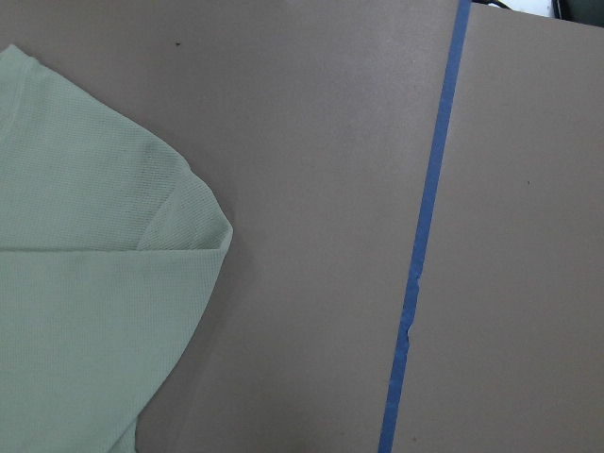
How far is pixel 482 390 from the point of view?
0.333 m

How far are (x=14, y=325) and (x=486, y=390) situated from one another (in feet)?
1.174

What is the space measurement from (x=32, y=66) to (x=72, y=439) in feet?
0.914

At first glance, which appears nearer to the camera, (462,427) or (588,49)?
(462,427)

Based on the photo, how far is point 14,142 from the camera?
0.333 meters

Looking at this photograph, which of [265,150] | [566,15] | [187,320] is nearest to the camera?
[187,320]

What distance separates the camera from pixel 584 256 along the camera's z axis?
34.2 cm

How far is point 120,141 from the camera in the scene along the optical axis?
1.098 ft

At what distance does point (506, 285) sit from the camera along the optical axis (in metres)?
0.339

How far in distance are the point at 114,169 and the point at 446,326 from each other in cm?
28.1

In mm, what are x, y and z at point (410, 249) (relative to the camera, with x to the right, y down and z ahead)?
(83, 19, 338)

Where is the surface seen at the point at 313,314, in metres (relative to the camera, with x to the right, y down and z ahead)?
(0.008, 0.068, 0.333)

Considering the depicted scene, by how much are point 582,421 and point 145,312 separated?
13.47 inches

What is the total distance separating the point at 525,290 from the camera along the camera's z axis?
33.9 centimetres

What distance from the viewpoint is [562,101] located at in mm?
349

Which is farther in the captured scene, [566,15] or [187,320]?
[566,15]

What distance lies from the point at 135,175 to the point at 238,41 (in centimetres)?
13.2

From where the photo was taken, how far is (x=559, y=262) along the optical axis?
0.341 m

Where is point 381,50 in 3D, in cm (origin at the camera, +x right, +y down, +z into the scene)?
(6.2, -13.9, 34.7)

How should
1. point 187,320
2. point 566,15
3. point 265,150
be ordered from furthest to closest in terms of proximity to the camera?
point 566,15 → point 265,150 → point 187,320

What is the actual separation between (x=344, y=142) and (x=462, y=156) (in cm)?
9.4

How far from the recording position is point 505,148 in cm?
34.5

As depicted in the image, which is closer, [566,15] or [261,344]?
[261,344]
